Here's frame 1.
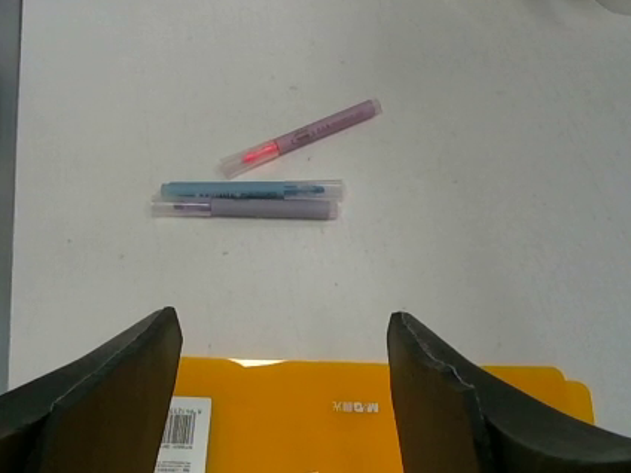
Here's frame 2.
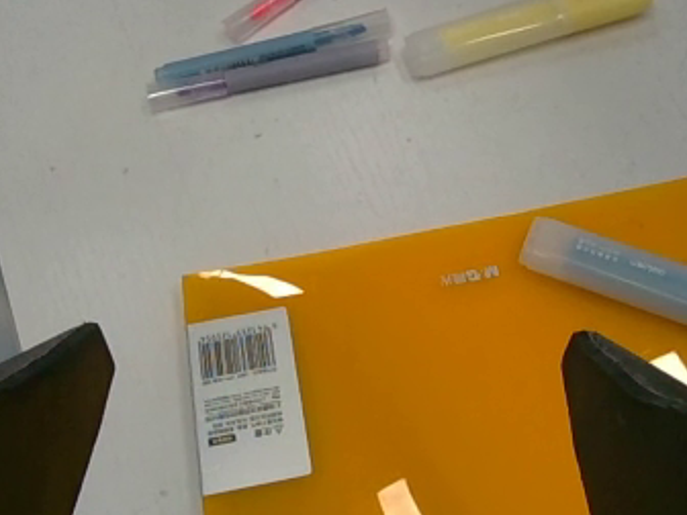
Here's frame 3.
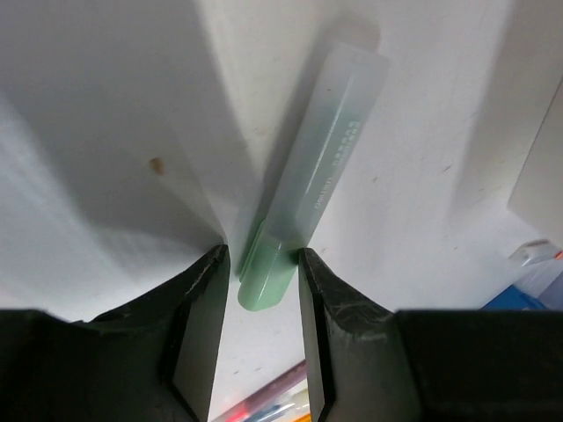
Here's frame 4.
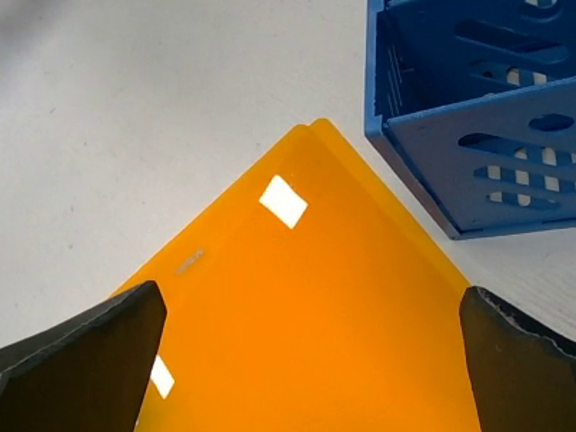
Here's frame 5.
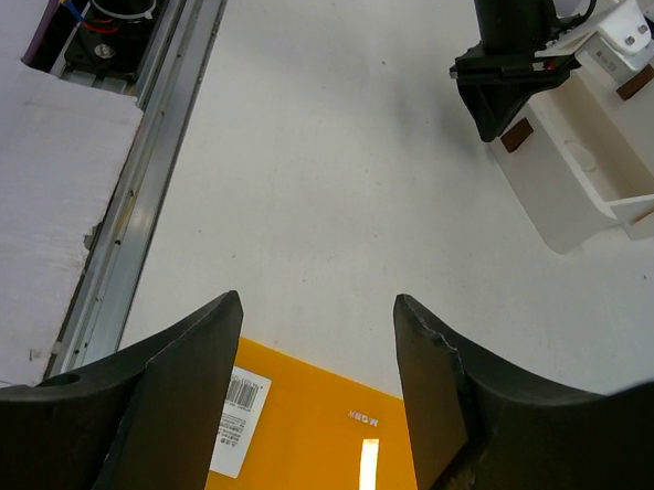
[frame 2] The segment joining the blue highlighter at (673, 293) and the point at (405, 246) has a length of 110 mm.
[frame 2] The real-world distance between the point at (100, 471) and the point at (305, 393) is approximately 90 mm.
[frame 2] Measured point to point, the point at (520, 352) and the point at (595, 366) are 189 mm apart.
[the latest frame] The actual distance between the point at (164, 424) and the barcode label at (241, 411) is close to 241 mm.
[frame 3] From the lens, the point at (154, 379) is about 63 mm away.
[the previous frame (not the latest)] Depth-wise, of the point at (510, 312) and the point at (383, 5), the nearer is the point at (510, 312).
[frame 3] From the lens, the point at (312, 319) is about 90 mm away.
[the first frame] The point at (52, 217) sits 382 mm from the camera.
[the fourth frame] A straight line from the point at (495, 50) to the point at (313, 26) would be 195 mm long.
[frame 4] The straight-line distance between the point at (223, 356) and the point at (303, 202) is 106 mm.
